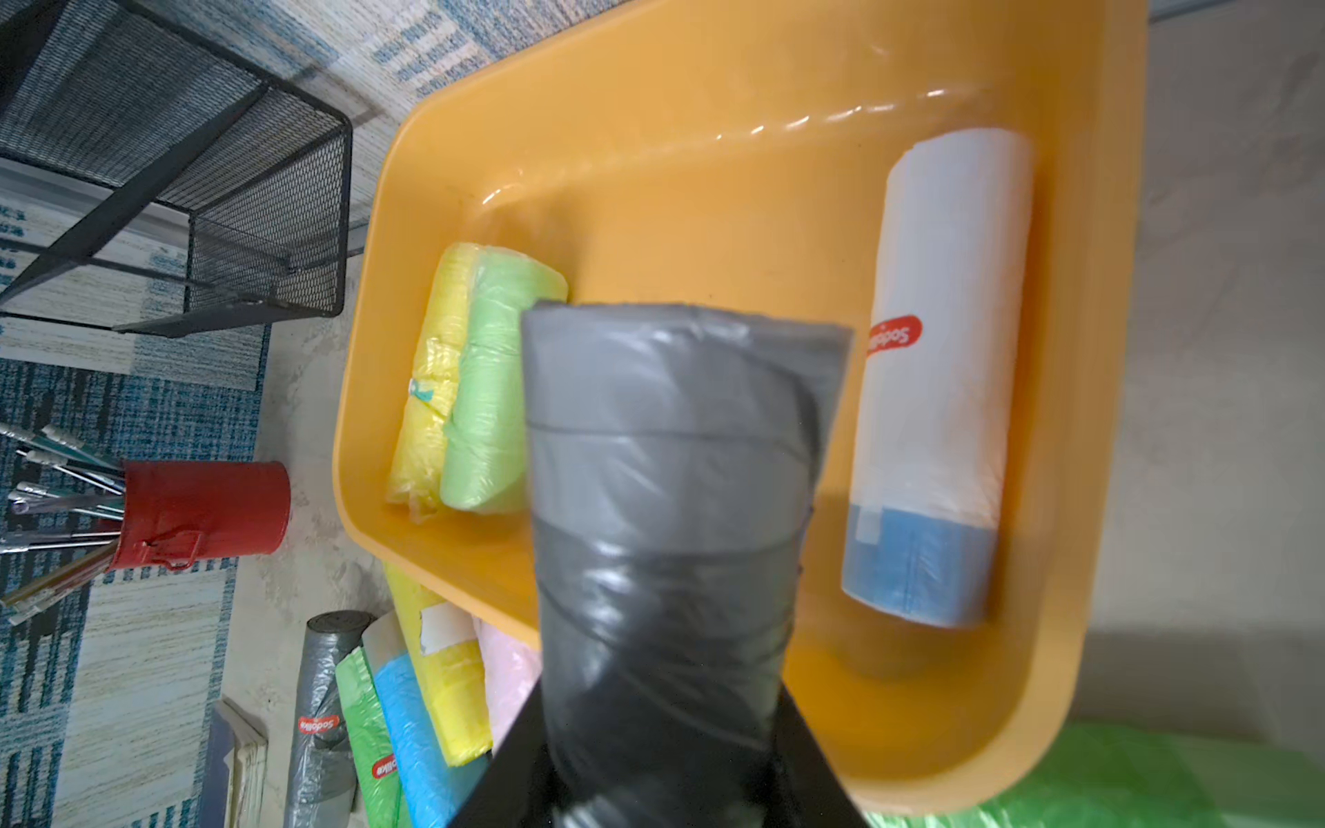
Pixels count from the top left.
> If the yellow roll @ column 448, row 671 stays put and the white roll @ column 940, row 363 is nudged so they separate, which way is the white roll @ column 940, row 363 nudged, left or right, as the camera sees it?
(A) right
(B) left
(A) right
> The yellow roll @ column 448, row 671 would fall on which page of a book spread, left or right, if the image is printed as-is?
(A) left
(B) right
(A) left
